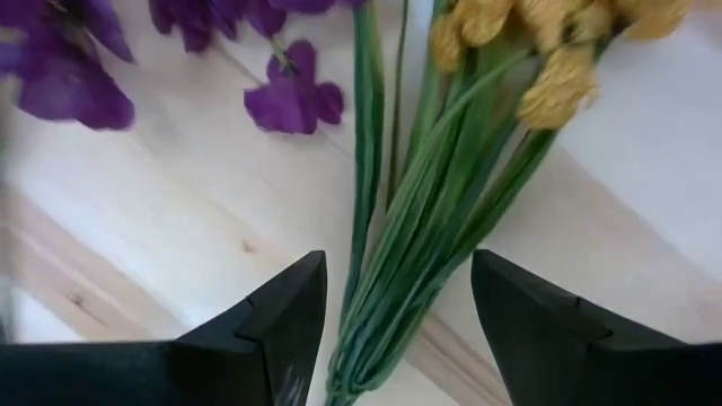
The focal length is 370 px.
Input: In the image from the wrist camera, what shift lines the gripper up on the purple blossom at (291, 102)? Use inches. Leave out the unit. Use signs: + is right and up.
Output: -1.3, 1.8
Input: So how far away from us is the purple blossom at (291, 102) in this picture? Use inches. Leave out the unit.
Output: 4.6
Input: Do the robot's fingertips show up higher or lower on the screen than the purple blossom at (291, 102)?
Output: lower
